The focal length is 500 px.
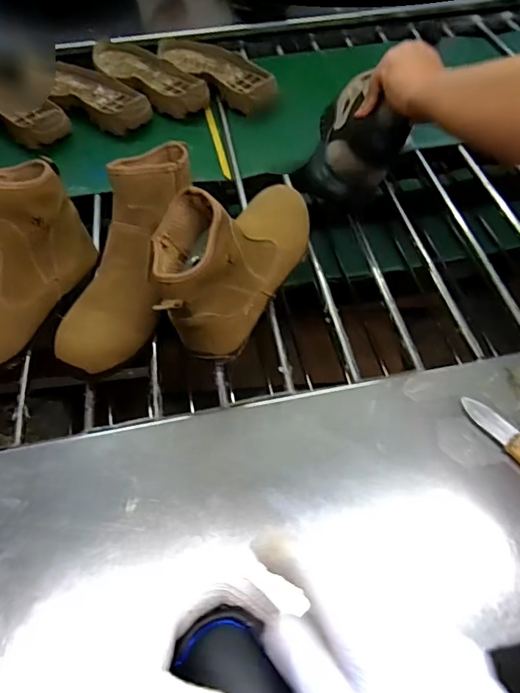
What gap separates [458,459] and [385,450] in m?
0.06

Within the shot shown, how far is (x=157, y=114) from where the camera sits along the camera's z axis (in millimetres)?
853

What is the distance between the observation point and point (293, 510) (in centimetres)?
42.8

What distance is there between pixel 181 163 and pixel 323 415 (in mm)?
309

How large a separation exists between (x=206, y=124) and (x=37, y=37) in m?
0.59

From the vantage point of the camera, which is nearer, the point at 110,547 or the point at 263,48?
the point at 110,547

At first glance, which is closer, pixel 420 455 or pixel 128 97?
pixel 420 455

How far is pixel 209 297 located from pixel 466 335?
0.981 feet

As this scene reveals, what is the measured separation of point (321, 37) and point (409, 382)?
827 mm

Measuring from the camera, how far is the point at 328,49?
0.98 m

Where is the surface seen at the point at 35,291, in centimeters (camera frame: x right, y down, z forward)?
(-24.5, -6.1, 55.0)

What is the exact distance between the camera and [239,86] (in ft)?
2.80

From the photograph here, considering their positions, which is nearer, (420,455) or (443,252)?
(420,455)

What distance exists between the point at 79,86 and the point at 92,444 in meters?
0.71

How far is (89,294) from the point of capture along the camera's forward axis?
0.54m

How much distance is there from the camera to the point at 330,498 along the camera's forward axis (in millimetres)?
435

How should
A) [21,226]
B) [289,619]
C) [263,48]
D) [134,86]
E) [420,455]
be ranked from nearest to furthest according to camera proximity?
[289,619]
[420,455]
[21,226]
[134,86]
[263,48]

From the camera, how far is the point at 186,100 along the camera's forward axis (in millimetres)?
807

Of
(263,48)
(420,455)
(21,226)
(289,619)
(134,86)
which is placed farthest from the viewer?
(263,48)

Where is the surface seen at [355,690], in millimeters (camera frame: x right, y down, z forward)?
(43, 156, 228)

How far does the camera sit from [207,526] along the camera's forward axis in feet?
1.39

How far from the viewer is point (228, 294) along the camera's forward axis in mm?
506

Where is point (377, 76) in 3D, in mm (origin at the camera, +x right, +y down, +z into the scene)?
(125, -287, 536)
